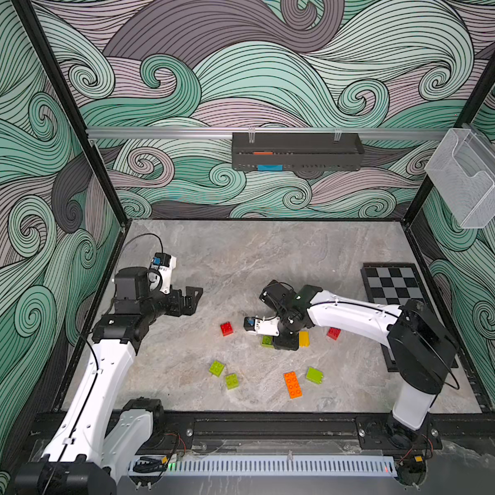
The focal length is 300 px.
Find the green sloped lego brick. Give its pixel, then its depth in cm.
(313, 374), 83.5 cm
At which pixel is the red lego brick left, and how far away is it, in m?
(226, 328), 0.911 m
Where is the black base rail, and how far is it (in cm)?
(262, 433), 76.0 cm
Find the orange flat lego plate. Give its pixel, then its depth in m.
(294, 388), 0.812 m
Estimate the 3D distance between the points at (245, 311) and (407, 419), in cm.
51.6
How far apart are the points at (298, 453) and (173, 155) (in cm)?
96.2
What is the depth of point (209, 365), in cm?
85.4
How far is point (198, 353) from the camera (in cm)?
88.3
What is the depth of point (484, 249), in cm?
87.7
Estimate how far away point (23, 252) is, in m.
0.734
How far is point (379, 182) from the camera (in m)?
1.148
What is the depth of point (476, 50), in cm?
80.0
